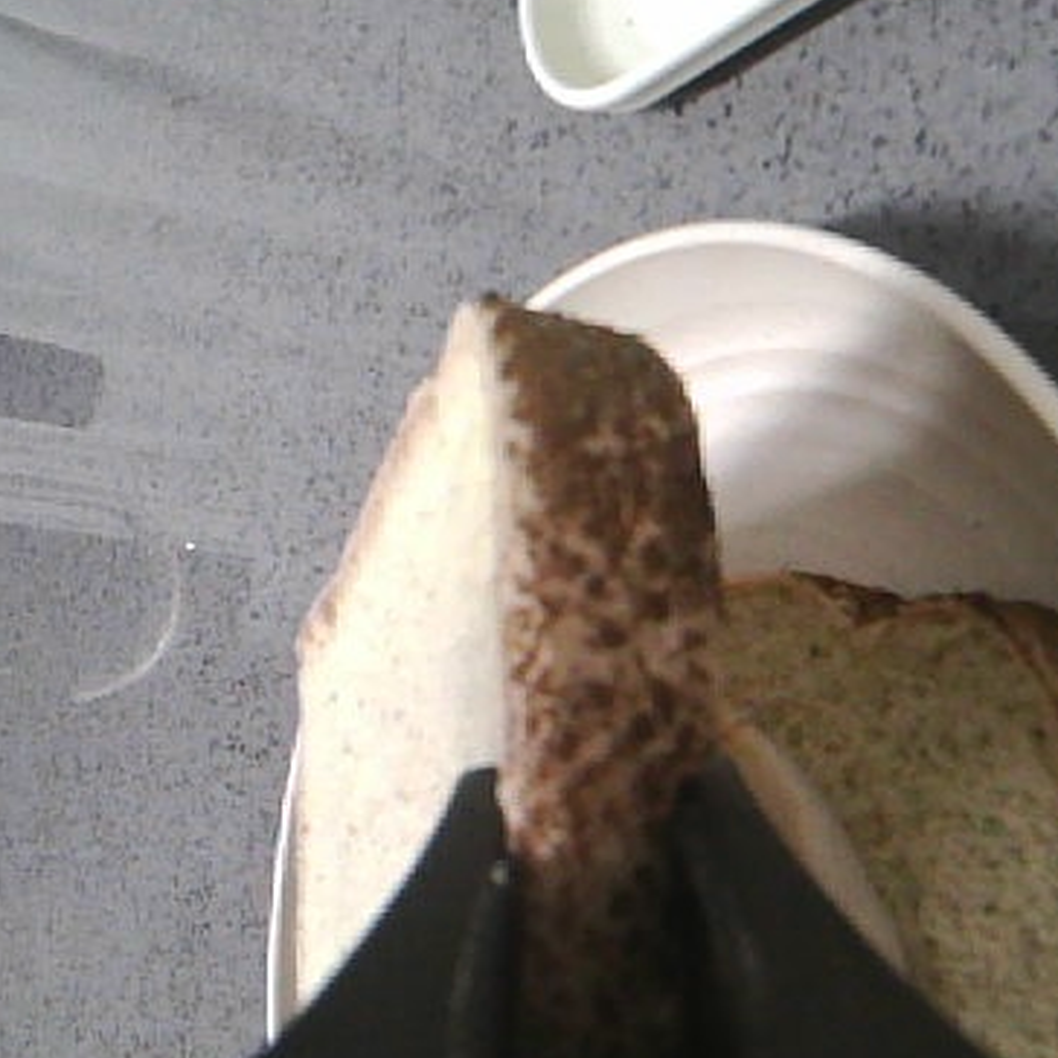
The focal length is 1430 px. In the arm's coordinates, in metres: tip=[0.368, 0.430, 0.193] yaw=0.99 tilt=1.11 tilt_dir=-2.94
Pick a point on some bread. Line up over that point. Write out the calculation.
Bread: at (980, 751)
Where the gripper would land: (1035, 884)
Gap right in the image ≈ -0.005 m
Gap up in the image ≈ 0.013 m
Image right, in the arm's axes = (cos(yaw), sin(yaw)) = (cos(0.99), sin(0.99)) = (0.549, 0.836)
Image up, in the arm's axes = (-sin(yaw), cos(yaw)) = (-0.836, 0.549)
Move = gap right × image right + gap up × image up = -0.005 × (0.549, 0.836) + 0.013 × (-0.836, 0.549) = (-0.014, 0.003) m
Goal = tip + move = (0.368, 0.430) + (-0.014, 0.003) = (0.354, 0.433) m
Length of the move = √((-0.014)² + 0.003²) = 0.014 m
Already lined up (within 0.02 m)? 0.014 < 0.02, so yes
